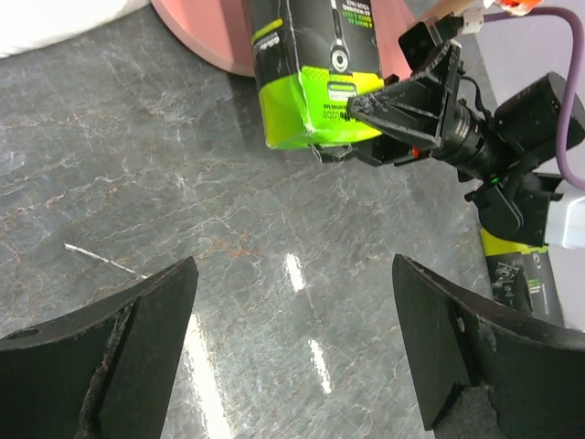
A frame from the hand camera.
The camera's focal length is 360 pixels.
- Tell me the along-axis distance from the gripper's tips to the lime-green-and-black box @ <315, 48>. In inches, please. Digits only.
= 7.6
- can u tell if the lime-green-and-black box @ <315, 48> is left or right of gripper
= right
